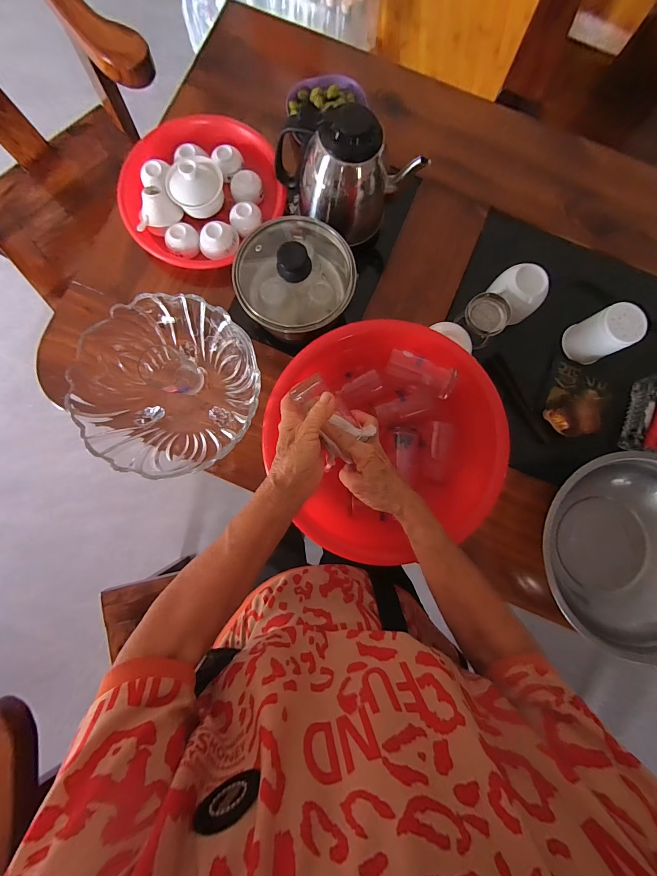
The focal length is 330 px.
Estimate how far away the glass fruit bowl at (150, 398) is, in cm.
45.9
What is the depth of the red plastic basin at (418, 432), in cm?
46.3
